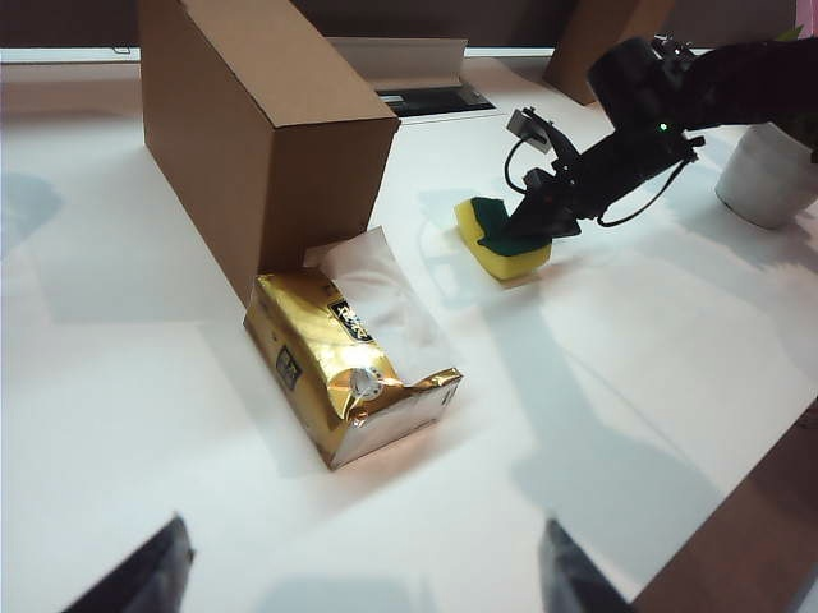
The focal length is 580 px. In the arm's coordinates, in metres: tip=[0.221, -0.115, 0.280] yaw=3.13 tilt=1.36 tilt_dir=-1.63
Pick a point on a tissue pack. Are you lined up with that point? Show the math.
Tissue pack: at (353, 405)
Going straight down, the gripper lands: below the image
Gap right in the image ≈ 0.015 m
Gap up in the image ≈ 0.185 m
Image right, in the arm's axes = (cos(yaw), sin(yaw)) = (cos(3.13), sin(3.13)) = (-1.000, 0.012)
Image up, in the arm's axes = (-sin(yaw), cos(yaw)) = (-0.012, -1.000)
Move = gap right × image right + gap up × image up = 0.015 × (-1.000, 0.012) + 0.185 × (-0.012, -1.000) = (-0.017, -0.185) m
Goal = tip + move = (0.221, -0.115) + (-0.017, -0.185) = (0.204, -0.300) m
Length of the move = √((-0.017)² + (-0.185)²) = 0.186 m
Lined up (within 0.02 m)? 0.186 ≥ 0.02, so no
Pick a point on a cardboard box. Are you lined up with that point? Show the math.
Cardboard box: at (269, 137)
Going straight down, the gripper lands: below the image
Gap right in the image ≈ -0.065 m
Gap up in the image ≈ 0.275 m
Image right, in the arm's axes = (cos(yaw), sin(yaw)) = (cos(3.13), sin(3.13)) = (-1.000, 0.012)
Image up, in the arm's axes = (-sin(yaw), cos(yaw)) = (-0.012, -1.000)
Move = gap right × image right + gap up × image up = -0.065 × (-1.000, 0.012) + 0.275 × (-0.012, -1.000) = (0.062, -0.276) m
Goal = tip + move = (0.221, -0.115) + (0.062, -0.276) = (0.283, -0.391) m
Length of the move = √(0.062² + (-0.276)²) = 0.283 m
Lined up (within 0.02 m)? 0.283 ≥ 0.02, so no
